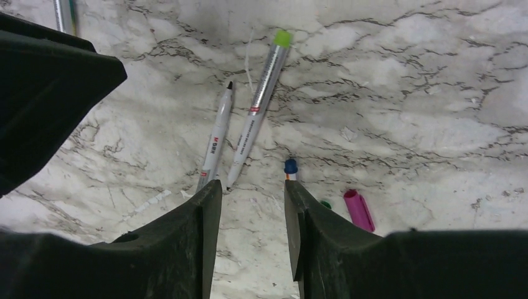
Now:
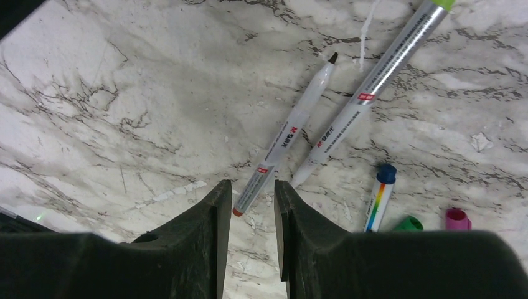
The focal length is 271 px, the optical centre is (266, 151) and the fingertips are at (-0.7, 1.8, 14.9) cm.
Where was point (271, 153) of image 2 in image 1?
[206, 159]
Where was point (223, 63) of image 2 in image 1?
[164, 97]
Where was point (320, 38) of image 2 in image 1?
[220, 73]
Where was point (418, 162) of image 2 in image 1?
[312, 155]
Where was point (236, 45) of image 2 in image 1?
[169, 84]
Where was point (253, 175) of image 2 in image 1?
[199, 180]
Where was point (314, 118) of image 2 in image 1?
[231, 130]
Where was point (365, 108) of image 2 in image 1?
[257, 117]
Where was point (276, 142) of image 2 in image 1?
[207, 150]
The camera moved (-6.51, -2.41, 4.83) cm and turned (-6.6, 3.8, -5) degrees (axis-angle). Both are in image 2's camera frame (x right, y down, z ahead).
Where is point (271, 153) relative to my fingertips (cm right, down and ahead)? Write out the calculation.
Match in image 1: (206, 159)
Lens distortion: small
Without the rotation = (206, 159) rotated by (6.6, -3.8, 5) degrees = (187, 121)
Disparity in x = 187 - 271 = -84 px
Pixels from centre = 187 - 266 = -79 px
Depth = (focal length · move right - pixels from centre · move ahead) / disparity = (271 · (-6.51) - (-79) · 4.83) / (-84) = (-1764.21 - (-381.57)) / (-84) = -1382.64 / (-84) = 16.5 cm
Right of the camera = (x - centre x) · depth / focal length = (271 - 266) · 16.5 / 271 = 0.3 cm
Down from the camera = (y - centre y) · depth / focal length = (153 - 151) · 16.5 / 271 = 0.1 cm
Offset = (right, down, depth) - fingertips = (0.3, 0.1, 16.5) - (-0.7, 1.8, 14.9) = (1.0, -1.7, 1.6) cm
If I closed now, would that point be between the fingertips? no
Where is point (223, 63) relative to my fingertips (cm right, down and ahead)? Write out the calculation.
Match in image 1: (164, 97)
Lens distortion: small
Without the rotation = (164, 97) rotated by (6.6, -3.8, 5) degrees = (146, 51)
Disparity in x = 146 - 223 = -77 px
Pixels from centre = 146 - 266 = -120 px
Depth = (focal length · move right - pixels from centre · move ahead) / disparity = (271 · (-6.51) - (-120) · 4.83) / (-77) = (-1764.21 - (-579.6)) / (-77) = -1184.61 / (-77) = 15.4 cm
Right of the camera = (x - centre x) · depth / focal length = (223 - 266) · 15.4 / 271 = -2.4 cm
Down from the camera = (y - centre y) · depth / focal length = (63 - 151) · 15.4 / 271 = -5.0 cm
Offset = (right, down, depth) - fingertips = (-2.4, -5.0, 15.4) - (-0.7, 1.8, 14.9) = (-1.7, -6.8, 0.5) cm
If I closed now, would that point be between the fingertips? no
